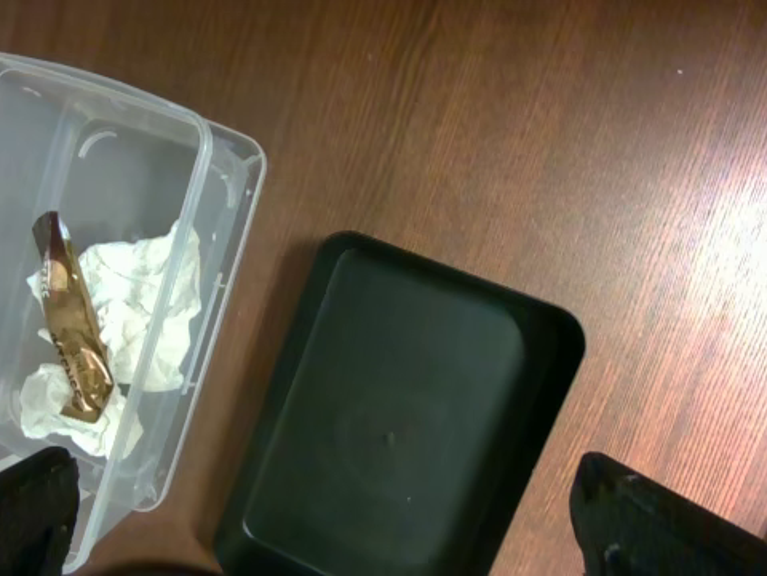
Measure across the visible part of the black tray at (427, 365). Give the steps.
True size: about 20.1 cm
Edges: (267, 394), (523, 488)
Size in the image = sqrt((523 - 267)^2 + (488 - 394)^2) = 273 px
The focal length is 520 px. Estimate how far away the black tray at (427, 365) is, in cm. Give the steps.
Distance = focal length * true size / size in the image = 520 * 20.1 / 273 = 38.3 cm
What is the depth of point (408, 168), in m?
0.387
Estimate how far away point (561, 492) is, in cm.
37.0
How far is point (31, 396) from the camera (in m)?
0.438
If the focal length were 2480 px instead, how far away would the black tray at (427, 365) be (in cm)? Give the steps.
Distance = focal length * true size / size in the image = 2480 * 20.1 / 273 = 182.6 cm
